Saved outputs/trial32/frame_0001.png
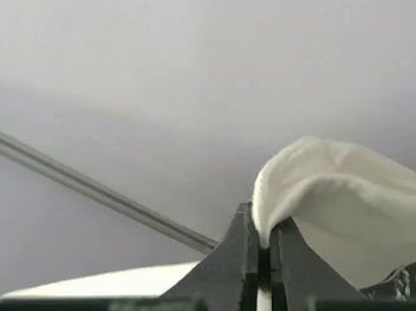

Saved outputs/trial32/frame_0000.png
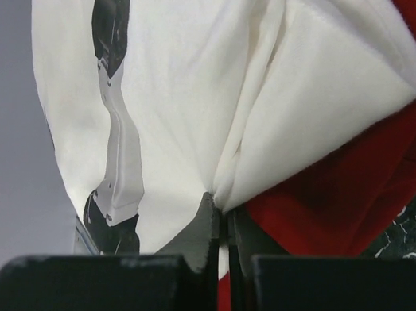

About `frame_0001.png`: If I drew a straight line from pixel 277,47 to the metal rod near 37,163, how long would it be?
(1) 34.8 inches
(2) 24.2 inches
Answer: (2)
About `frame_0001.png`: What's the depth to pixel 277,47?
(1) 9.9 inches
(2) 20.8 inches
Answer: (2)
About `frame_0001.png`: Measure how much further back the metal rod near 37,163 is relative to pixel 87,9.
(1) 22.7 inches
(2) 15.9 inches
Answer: (2)
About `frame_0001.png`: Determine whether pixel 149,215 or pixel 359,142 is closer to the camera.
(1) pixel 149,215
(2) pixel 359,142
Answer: (2)
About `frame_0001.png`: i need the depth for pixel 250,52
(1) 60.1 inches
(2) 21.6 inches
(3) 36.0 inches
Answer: (2)
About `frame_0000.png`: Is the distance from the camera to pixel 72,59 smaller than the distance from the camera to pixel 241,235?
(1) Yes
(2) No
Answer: (2)
